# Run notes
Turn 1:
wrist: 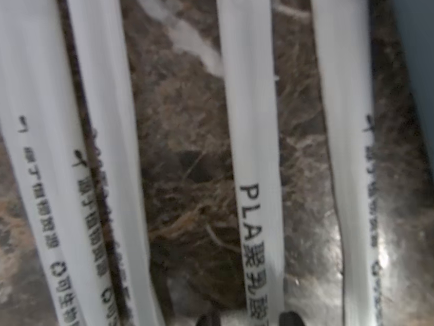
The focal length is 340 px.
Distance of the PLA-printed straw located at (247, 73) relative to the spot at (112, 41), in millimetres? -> 33 millimeters
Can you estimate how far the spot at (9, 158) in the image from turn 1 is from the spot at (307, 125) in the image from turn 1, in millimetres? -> Approximately 80 millimeters.
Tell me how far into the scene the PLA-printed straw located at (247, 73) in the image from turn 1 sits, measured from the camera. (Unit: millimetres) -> 83 millimeters.
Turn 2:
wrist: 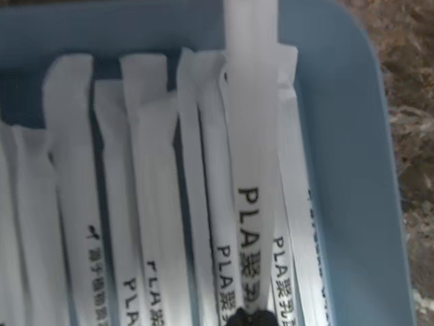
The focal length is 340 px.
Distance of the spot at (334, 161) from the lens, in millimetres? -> The camera is 125 millimeters from the spot at (334, 161).
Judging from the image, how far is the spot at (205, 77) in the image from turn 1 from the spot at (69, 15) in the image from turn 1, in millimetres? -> It comes to 35 millimeters.
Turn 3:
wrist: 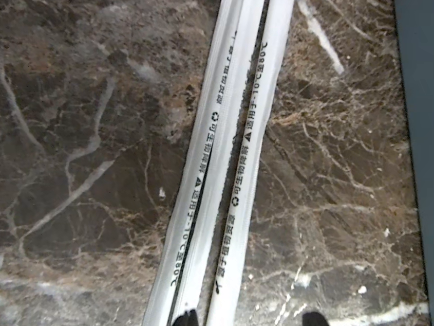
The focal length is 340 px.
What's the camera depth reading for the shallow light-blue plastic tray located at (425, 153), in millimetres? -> The shallow light-blue plastic tray located at (425, 153) sits about 168 millimeters away.
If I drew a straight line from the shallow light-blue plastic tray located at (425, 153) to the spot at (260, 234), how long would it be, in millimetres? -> Close to 93 millimeters.
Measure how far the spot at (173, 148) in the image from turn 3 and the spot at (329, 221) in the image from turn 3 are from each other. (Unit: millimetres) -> About 86 millimeters.
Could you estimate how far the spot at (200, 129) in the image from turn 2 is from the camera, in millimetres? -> I'd estimate 127 millimeters.
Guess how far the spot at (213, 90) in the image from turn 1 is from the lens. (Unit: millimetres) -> The camera is 86 millimeters from the spot at (213, 90) in the image from turn 1.
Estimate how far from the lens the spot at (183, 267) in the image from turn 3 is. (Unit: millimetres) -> Maybe 159 millimeters.
